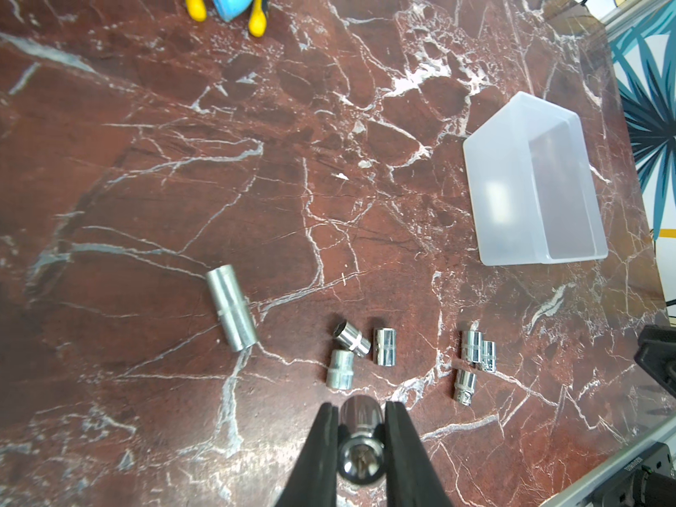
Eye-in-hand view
Q1. Tell me the distance from the viewpoint to the spot at [329, 391].
A1. About 203 mm

Q2. Is the desktop at [131, 198] out past 250 mm from the camera? Answer yes or no.
A2. No

Q3. Give the depth of the shiny chrome cylindrical socket at [360, 442] relative to the camera.
A3. About 73 mm

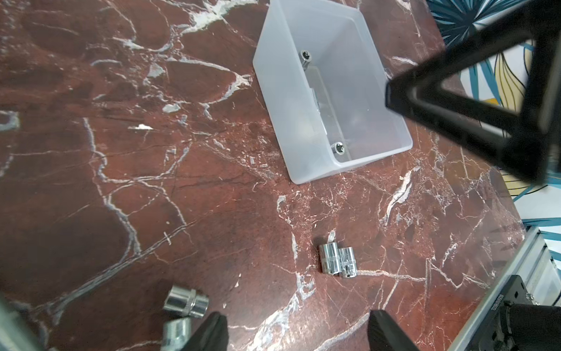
Q4. Tell me the distance from the viewpoint to the spot at [418, 327].
A4. About 253 mm

Q5. Is the desktop at [67, 157] out past 100 mm from the camera? Answer yes or no.
A5. Yes

Q6. Give the depth of the spot at [360, 126] relative to the camera.
A6. About 267 mm

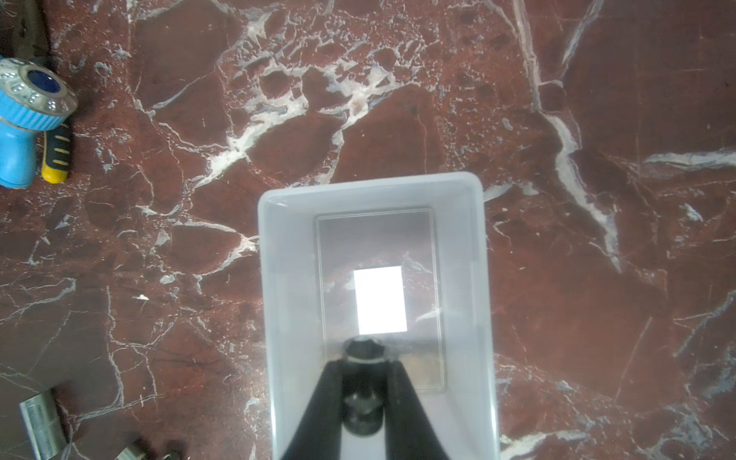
Q7. Tell me the distance from the viewpoint to the white label at [381, 300].
A7. About 195 mm

Q8. Is the dark socket at [361, 402] out past 100 mm from the camera? Answer yes or no.
A8. No

Q9. Give the depth of the spot at [203, 215] relative to the camera.
A9. About 211 mm

